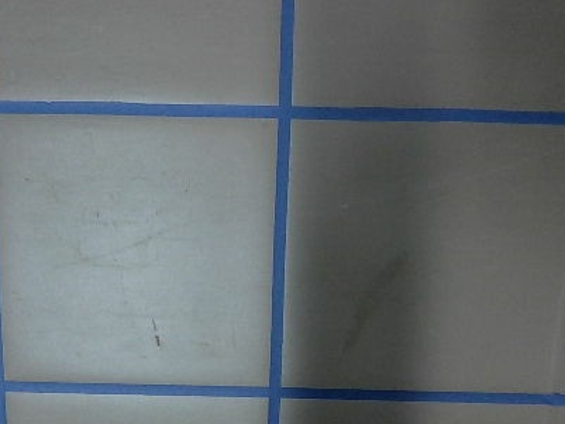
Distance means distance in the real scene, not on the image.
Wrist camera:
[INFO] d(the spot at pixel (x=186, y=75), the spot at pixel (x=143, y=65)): 3 centimeters
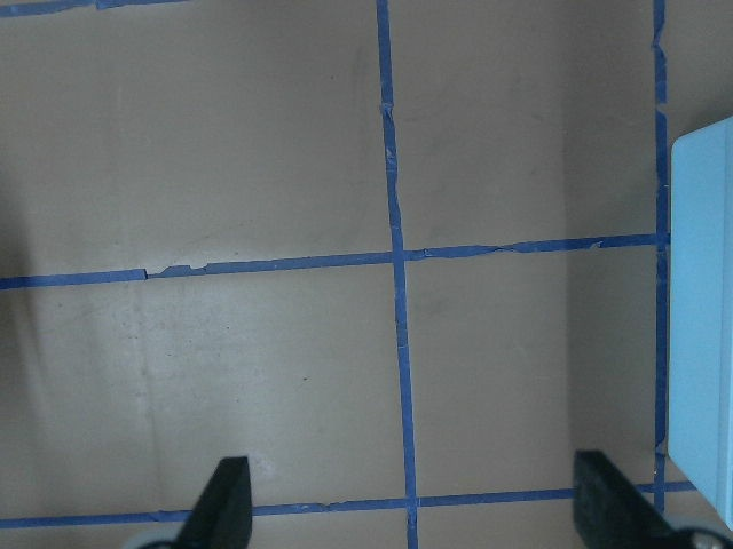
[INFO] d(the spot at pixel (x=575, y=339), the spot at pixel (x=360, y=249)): 22 centimeters
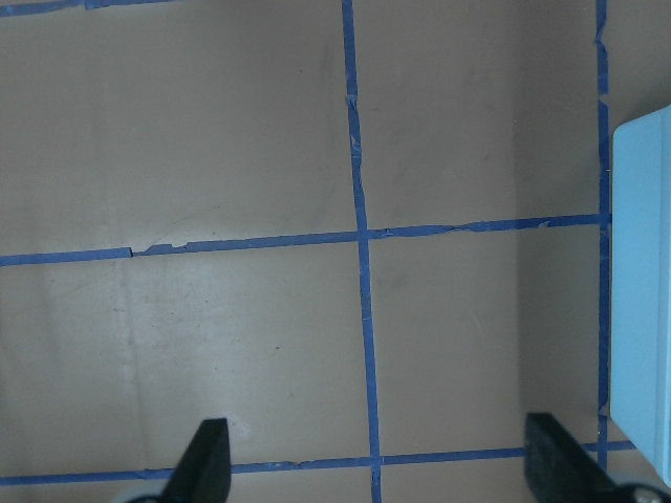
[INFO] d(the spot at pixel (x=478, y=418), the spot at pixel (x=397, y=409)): 8 centimeters
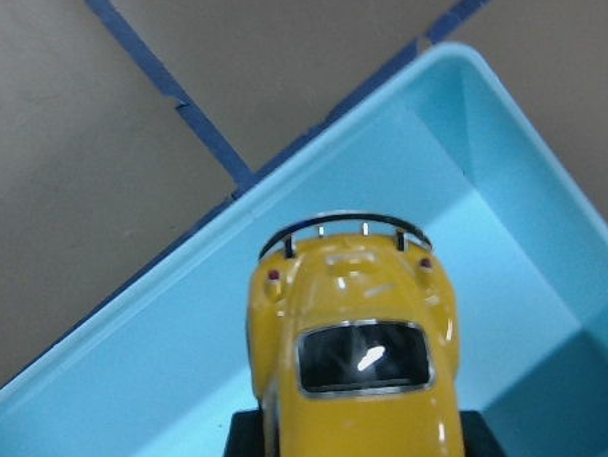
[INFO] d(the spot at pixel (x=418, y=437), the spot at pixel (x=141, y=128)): 24 centimeters
